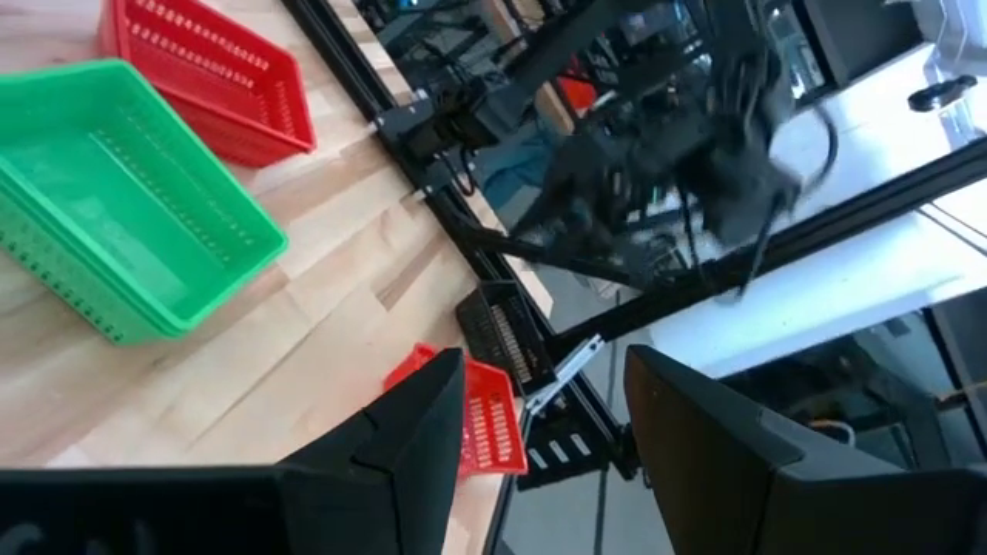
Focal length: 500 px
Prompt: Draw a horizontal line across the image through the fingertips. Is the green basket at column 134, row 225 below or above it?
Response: The green basket at column 134, row 225 appears above the fingertips in the image.

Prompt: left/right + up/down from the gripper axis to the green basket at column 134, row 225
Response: Go 261 mm to the left and 24 mm down.

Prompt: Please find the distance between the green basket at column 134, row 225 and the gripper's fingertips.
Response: About 352 mm from the green basket at column 134, row 225.

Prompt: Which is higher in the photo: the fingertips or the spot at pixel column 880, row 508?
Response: In the photo, the fingertips appear higher than the spot at pixel column 880, row 508.

